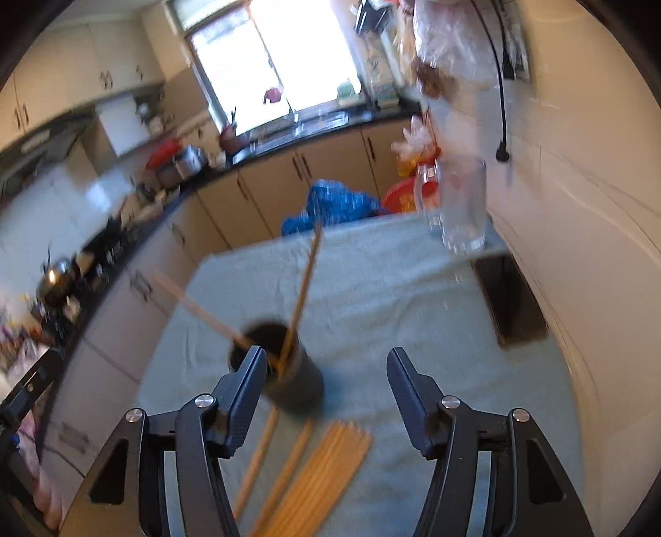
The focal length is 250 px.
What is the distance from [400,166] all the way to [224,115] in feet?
4.935

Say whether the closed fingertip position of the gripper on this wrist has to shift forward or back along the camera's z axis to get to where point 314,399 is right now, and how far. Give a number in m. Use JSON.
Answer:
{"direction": "forward", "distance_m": 0.153}

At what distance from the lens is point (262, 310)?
0.437 metres

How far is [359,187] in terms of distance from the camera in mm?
1358

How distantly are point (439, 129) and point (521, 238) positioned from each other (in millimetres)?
668

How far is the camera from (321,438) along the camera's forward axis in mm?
255

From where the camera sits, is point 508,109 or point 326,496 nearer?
point 326,496

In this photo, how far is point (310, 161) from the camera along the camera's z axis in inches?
50.23

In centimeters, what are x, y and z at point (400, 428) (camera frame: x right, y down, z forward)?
(8.2, 15.6, 23.7)

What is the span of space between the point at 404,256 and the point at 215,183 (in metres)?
1.391

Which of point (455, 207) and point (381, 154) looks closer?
point (455, 207)

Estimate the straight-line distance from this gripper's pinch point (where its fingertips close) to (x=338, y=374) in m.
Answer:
0.198

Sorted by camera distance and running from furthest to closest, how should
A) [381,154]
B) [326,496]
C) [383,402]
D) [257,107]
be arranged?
[257,107]
[381,154]
[383,402]
[326,496]

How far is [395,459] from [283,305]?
301mm

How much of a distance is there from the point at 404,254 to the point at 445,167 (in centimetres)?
16.7

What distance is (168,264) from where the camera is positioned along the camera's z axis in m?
1.172

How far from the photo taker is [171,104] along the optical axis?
1.366 meters

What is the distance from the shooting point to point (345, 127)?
112.3 cm

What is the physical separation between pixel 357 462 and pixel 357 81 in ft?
6.502

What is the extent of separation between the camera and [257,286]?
19.22 inches

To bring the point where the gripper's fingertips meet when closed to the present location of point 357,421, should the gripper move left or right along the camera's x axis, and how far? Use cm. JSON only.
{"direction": "right", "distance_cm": 3.5}

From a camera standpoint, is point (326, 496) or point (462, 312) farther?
point (462, 312)

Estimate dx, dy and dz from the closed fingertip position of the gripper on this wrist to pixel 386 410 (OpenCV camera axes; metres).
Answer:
(0.067, 0.106, 0.128)

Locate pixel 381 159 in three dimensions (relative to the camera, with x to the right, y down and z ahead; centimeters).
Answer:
(29.8, -68.0, 122.6)

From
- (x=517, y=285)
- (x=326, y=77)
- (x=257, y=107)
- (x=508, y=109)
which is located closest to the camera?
(x=517, y=285)

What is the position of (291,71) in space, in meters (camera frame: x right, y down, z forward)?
(-0.246, -1.550, 1.338)

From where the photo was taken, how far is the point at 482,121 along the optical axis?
1.541 feet
